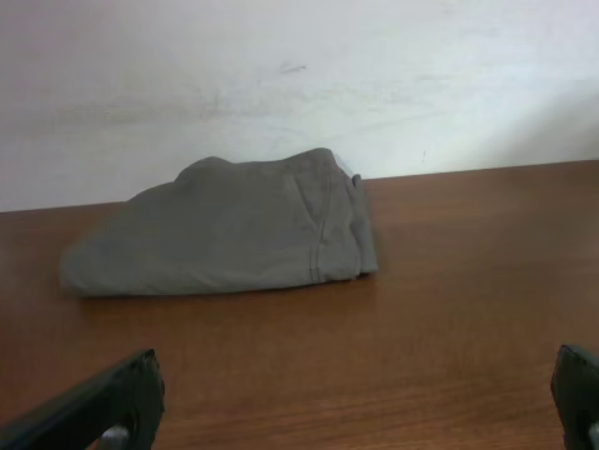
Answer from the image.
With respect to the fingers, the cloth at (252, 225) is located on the left.
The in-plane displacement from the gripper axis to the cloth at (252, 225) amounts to 12.3 cm to the left and 13.0 cm down.
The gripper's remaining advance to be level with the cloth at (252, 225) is 34.4 cm.
